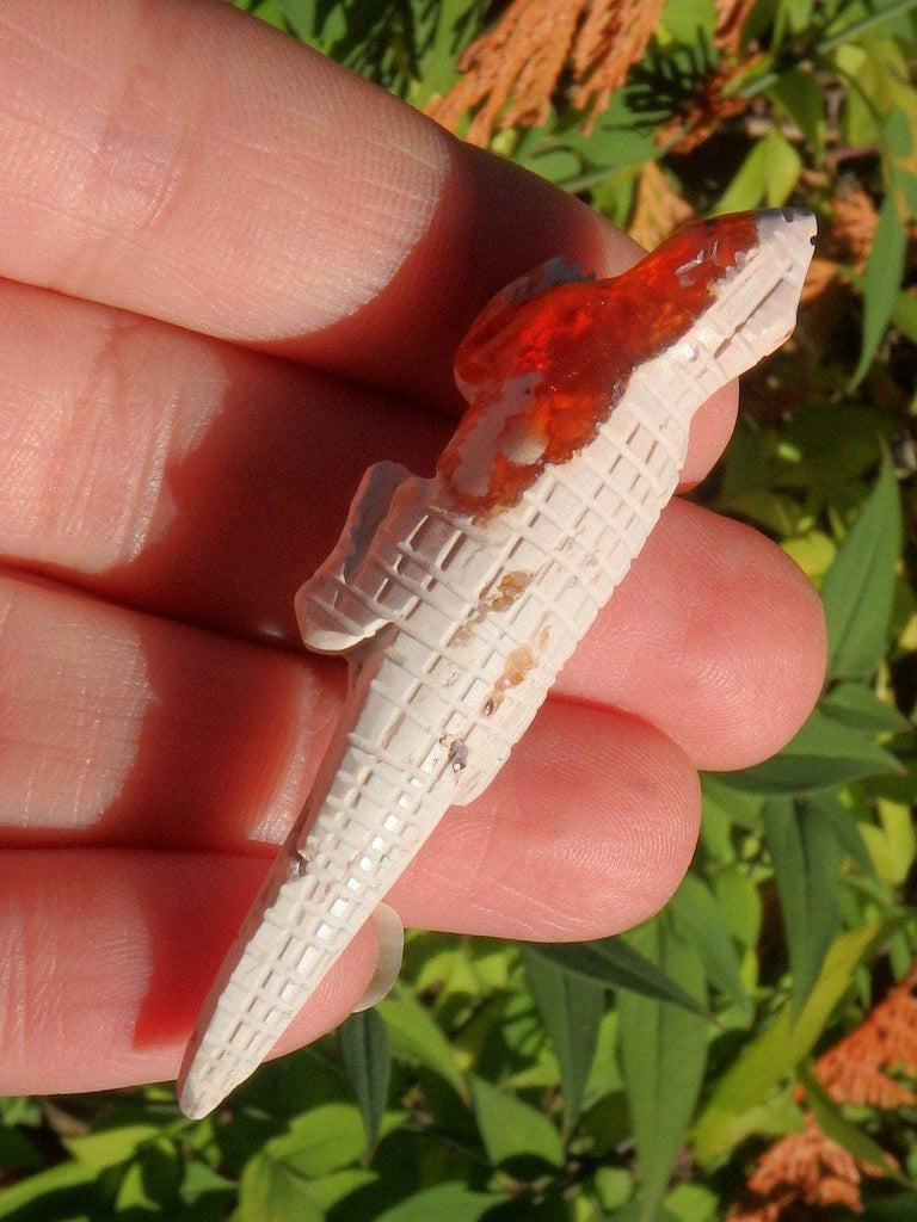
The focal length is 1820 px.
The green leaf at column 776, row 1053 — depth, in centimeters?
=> approximately 23.5 centimeters
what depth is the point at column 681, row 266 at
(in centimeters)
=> approximately 18.6 centimeters
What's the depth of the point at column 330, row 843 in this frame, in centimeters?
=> approximately 18.6 centimeters
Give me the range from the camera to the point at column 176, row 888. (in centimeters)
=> approximately 19.9 centimeters
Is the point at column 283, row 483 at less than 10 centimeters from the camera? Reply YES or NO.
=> NO
